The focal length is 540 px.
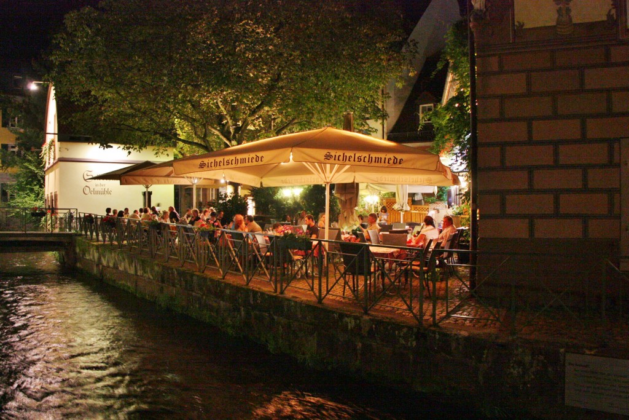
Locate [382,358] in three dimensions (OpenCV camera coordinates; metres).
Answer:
(0.84, 1.83, 6.70)

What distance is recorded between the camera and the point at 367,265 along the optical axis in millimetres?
7258

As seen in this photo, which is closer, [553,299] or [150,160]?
[553,299]

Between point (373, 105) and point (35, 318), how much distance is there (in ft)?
42.9

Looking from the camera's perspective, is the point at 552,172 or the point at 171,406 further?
the point at 552,172

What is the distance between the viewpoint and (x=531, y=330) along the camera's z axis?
20.7 feet

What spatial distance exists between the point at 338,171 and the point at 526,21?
14.1 feet

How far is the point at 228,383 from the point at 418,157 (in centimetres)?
405

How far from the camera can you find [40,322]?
10.6 m

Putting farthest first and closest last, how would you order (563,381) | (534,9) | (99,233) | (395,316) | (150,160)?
1. (150,160)
2. (99,233)
3. (534,9)
4. (395,316)
5. (563,381)

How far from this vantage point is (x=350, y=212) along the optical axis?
12.7m

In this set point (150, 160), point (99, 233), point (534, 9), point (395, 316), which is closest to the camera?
point (395, 316)

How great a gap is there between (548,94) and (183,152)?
19080 millimetres

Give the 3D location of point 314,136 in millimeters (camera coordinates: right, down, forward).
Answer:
(-5, -1169, 8617)

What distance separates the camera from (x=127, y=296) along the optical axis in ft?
44.0

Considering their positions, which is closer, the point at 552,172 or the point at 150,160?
the point at 552,172

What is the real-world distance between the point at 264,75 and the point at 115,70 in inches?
182

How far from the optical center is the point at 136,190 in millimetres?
27516

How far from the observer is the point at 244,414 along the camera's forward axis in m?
6.10

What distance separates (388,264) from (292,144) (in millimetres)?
2293

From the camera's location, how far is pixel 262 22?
15602 millimetres

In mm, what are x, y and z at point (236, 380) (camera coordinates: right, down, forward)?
(-1040, 2259, 7215)

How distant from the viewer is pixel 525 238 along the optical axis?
8.05 m
